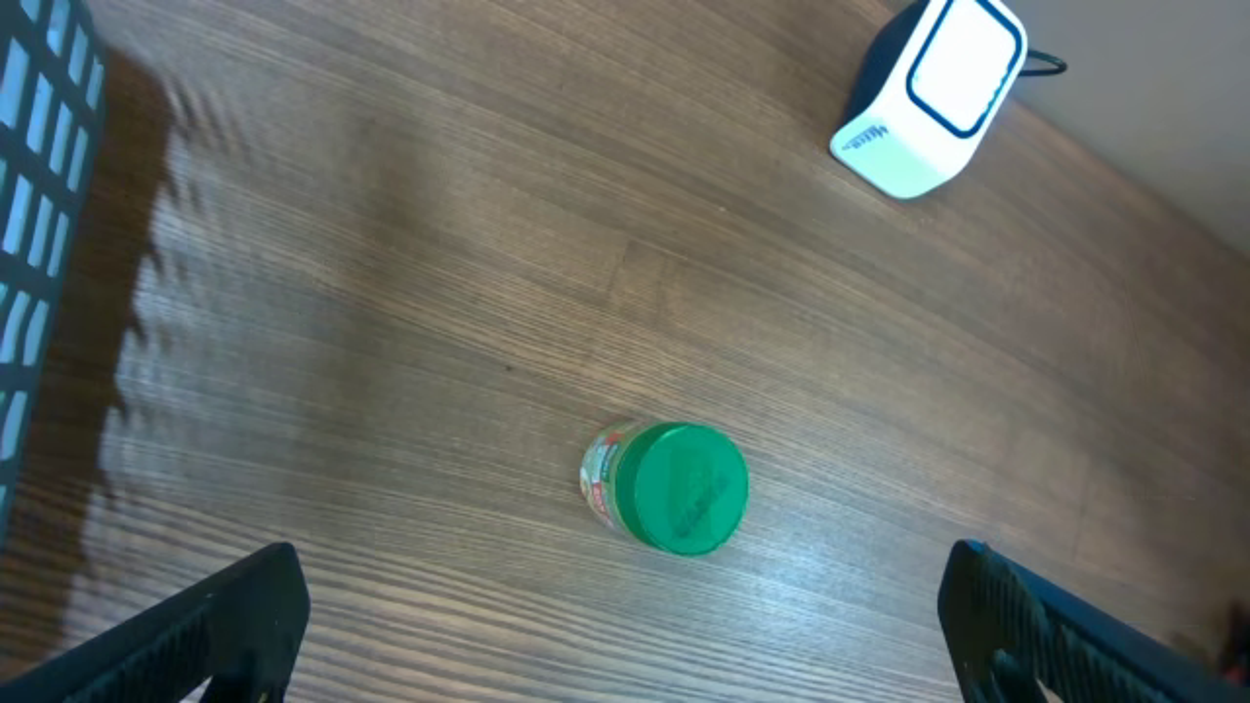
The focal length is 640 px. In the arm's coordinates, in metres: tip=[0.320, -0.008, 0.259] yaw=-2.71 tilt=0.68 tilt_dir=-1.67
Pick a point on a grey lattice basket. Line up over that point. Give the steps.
Grey lattice basket: at (49, 45)
Where the gripper would land: (434, 467)
Error right in the image: about -0.146 m
Error up in the image: about 0.153 m
Image right, in the arm's axes = (cos(yaw), sin(yaw)) = (cos(-2.71), sin(-2.71)) = (-0.908, -0.418)
Image up, in the arm's axes = (-sin(yaw), cos(yaw)) = (0.418, -0.908)
Move = error right * image right + error up * image up = -0.146 * (-0.908, -0.418) + 0.153 * (0.418, -0.908) = (0.197, -0.078) m
New position = tip + move = (0.320, -0.008) + (0.197, -0.078) = (0.517, -0.086) m
Length of the move = sqrt(0.197^2 + (-0.078)^2) = 0.212 m
Already lined up (within 0.02 m)? 0.212 >= 0.02, so no
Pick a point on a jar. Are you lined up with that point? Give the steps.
Jar: at (666, 481)
Where the gripper would land: (434, 467)
Error right in the image: about 0.101 m
Error up in the image: about -0.003 m
Image right, in the arm's axes = (cos(yaw), sin(yaw)) = (cos(-2.71), sin(-2.71)) = (-0.908, -0.418)
Image up, in the arm's axes = (-sin(yaw), cos(yaw)) = (0.418, -0.908)
Move = error right * image right + error up * image up = 0.101 * (-0.908, -0.418) + (-0.003) * (0.418, -0.908) = (-0.093, -0.039) m
New position = tip + move = (0.320, -0.008) + (-0.093, -0.039) = (0.227, -0.047) m
Length of the move = sqrt((-0.093)^2 + (-0.039)^2) = 0.101 m
Lined up (within 0.02 m)? 0.101 >= 0.02, so no
